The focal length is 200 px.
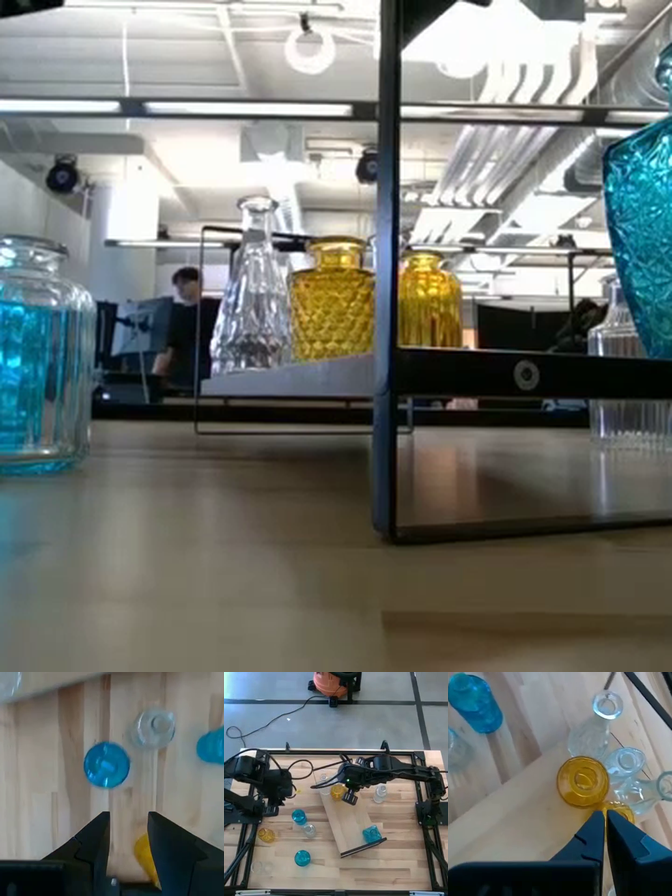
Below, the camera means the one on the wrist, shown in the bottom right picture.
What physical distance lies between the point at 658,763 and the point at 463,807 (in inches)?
15.32

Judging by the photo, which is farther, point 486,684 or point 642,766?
point 486,684

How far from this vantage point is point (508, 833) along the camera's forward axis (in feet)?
1.099

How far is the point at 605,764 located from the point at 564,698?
0.210 m

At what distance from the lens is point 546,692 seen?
16.48 inches

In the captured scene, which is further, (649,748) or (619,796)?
(649,748)

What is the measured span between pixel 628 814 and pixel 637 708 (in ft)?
0.907

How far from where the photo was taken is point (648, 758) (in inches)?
16.03

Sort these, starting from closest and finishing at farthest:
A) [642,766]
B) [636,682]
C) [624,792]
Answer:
1. [636,682]
2. [642,766]
3. [624,792]

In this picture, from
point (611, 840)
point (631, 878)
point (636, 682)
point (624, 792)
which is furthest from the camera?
point (624, 792)

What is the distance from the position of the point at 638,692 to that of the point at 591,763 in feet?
0.885

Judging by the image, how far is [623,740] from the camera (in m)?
0.411

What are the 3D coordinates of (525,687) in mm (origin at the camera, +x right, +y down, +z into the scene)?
(-68, -196, 418)

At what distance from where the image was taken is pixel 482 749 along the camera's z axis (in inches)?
15.64

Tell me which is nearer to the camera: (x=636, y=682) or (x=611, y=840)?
(x=611, y=840)

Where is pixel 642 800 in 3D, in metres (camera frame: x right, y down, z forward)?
(0.123, 0.025, 0.287)

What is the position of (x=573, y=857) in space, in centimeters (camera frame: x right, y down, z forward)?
(0.4, 2.1, 5.9)

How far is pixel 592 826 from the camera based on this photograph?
0.081m

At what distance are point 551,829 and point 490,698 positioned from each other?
0.764ft

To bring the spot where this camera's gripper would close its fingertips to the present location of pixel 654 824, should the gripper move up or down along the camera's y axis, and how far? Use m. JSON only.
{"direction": "down", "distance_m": 0.063}

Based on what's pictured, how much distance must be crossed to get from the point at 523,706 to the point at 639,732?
0.247m

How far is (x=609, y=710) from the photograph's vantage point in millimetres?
219

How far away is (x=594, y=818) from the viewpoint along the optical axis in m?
0.090

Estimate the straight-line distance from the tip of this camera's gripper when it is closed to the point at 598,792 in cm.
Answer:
14.9

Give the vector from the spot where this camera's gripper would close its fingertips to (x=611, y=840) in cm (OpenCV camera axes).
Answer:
(-0.3, 0.6, -2.3)

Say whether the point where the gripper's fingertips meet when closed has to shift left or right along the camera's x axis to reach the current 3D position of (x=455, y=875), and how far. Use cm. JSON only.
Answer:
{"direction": "left", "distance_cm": 4.3}

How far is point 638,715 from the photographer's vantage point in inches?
16.53
